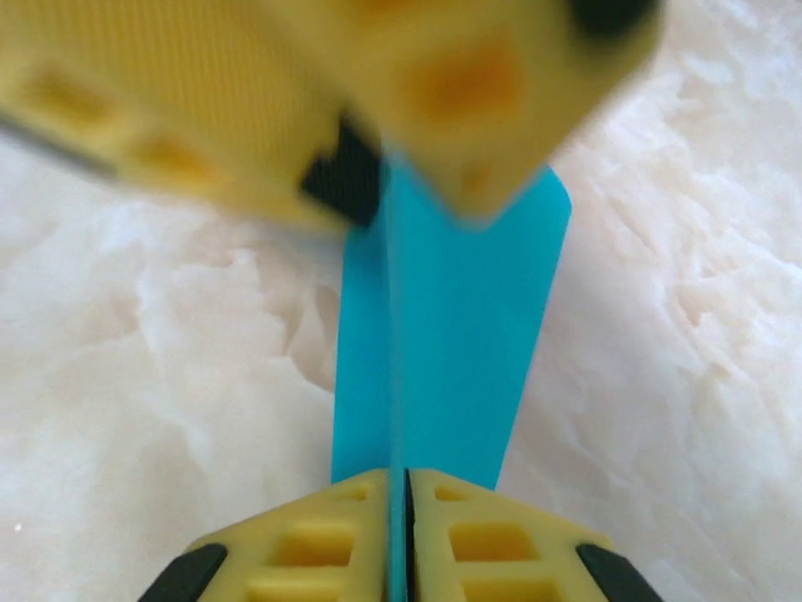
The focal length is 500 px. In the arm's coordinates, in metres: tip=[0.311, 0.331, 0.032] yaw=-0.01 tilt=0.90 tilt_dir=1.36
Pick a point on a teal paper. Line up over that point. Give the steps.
Teal paper: pixel (444, 306)
Going straight down, the gripper lands at: (380, 499)
Gap right in the picture ≈ 0.018 m
Gap up in the picture ≈ 0.049 m
Picture right, in the arm's axes = (cos(yaw), sin(yaw)) = (cos(-0.01), sin(-0.01)) = (1.000, -0.010)
Picture up, in the arm's axes = (-sin(yaw), cos(yaw)) = (0.010, 1.000)
Move = gap right × picture right + gap up × picture up = 0.018 × (1.000, -0.010) + 0.049 × (0.010, 1.000) = (0.018, 0.049) m
New position = tip + move = (0.311, 0.331) + (0.018, 0.049) = (0.329, 0.380) m
Length of the move = √(0.018² + 0.049²) = 0.052 m
Lined up to begin with (within 0.02 m)? 0.052 ≥ 0.02, so no
